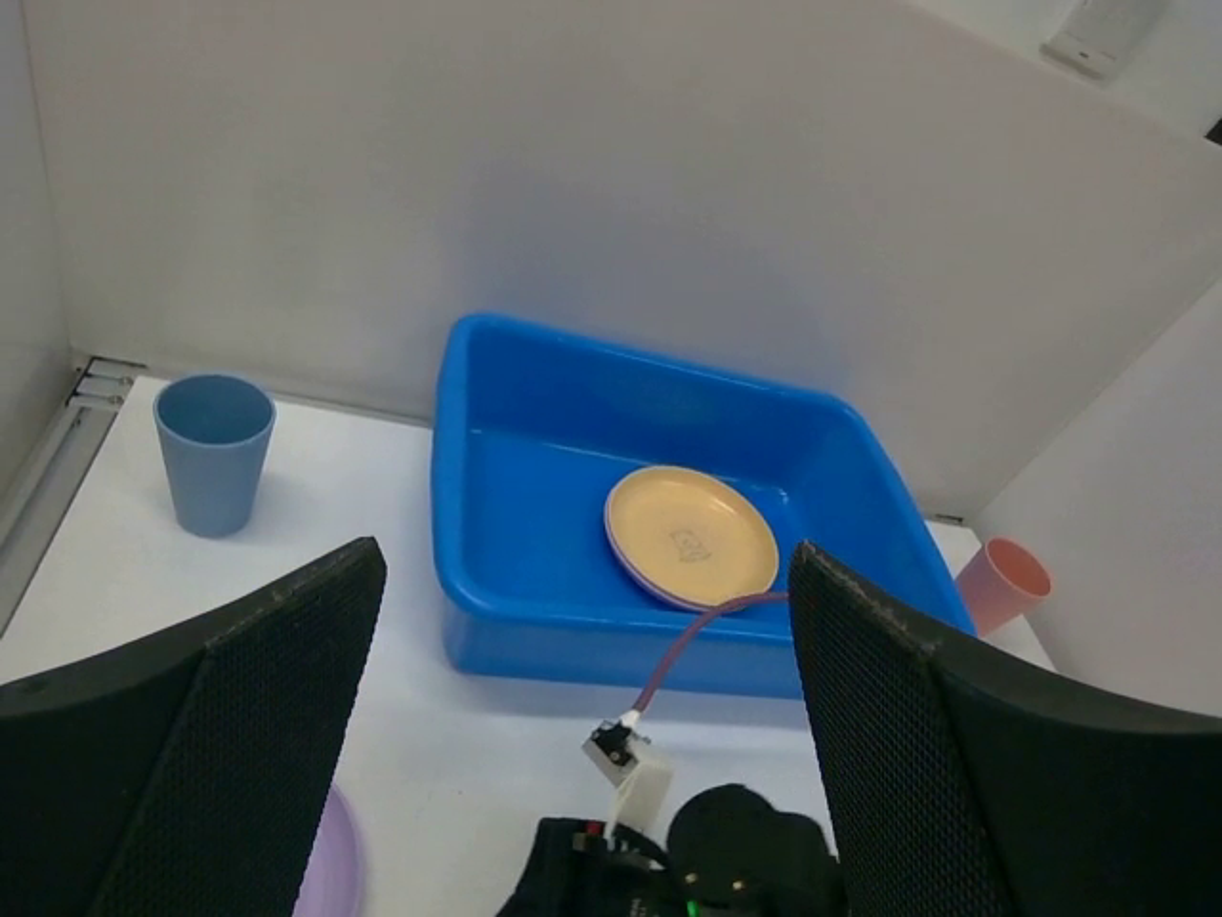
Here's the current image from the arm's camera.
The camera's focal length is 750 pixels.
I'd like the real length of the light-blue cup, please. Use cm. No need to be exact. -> ~14 cm
